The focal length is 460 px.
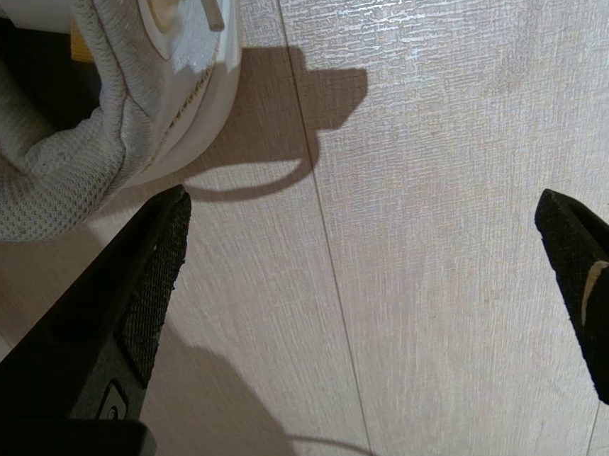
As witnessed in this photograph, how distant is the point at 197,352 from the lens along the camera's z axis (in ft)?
0.984

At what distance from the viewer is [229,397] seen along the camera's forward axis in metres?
0.325

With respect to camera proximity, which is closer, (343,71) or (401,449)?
(343,71)

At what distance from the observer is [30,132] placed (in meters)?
0.124

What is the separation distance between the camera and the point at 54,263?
25.6 cm

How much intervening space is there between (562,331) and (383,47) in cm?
24.6

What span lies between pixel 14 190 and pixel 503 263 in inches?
10.27

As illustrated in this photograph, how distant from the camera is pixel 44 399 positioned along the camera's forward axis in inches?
2.57

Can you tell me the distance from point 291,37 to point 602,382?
175 millimetres

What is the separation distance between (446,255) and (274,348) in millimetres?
127

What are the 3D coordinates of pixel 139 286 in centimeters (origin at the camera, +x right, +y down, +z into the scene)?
(-3.0, 1.1, 8.6)

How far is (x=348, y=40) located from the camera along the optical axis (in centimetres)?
20.4

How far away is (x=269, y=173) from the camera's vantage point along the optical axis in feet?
0.777

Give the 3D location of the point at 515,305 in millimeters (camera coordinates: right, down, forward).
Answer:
(143, 53, 302)

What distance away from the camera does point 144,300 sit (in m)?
0.089

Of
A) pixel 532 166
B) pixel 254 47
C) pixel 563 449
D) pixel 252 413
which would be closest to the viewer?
pixel 254 47

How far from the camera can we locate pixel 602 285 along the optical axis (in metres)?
0.084

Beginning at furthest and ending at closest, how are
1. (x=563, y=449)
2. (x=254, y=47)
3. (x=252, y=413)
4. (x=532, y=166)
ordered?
1. (x=563, y=449)
2. (x=252, y=413)
3. (x=532, y=166)
4. (x=254, y=47)

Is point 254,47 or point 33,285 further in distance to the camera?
point 33,285

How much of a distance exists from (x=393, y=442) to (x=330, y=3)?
1.092 ft

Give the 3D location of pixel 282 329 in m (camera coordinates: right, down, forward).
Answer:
(-0.014, 0.065, 0.295)

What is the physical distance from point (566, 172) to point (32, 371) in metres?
0.267

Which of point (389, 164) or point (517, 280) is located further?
point (517, 280)
